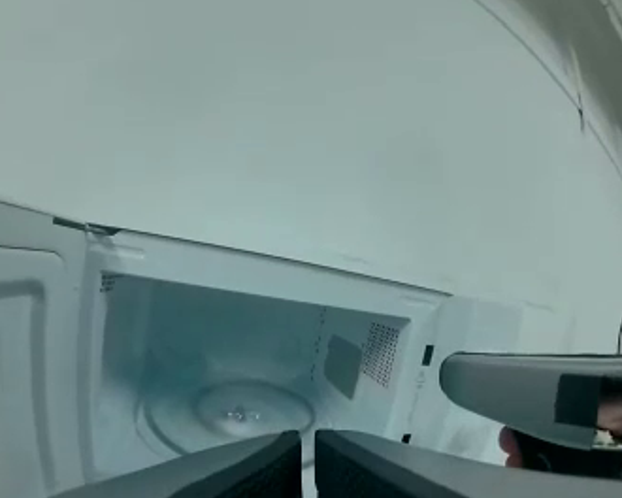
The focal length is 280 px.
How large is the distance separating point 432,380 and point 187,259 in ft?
0.855

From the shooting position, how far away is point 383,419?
262 mm

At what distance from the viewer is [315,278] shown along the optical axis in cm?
23.7

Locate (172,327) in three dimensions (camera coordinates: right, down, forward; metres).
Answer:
(-0.217, 0.118, 0.403)

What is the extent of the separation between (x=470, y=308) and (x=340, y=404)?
214 mm

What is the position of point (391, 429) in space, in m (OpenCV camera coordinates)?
(0.086, 0.185, 0.254)

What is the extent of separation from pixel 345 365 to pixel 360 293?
0.164 meters

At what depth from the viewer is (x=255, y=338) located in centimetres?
44.0

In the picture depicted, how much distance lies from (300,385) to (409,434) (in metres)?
0.213

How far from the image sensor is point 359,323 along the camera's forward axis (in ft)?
1.189

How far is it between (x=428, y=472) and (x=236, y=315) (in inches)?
15.96

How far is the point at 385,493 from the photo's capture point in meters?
0.060

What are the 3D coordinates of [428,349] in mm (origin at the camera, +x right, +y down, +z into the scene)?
(124, 102, 272)

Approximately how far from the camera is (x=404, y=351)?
266 millimetres

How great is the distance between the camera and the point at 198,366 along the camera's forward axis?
40.7 centimetres

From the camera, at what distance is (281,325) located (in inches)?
17.85

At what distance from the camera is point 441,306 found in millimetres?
275
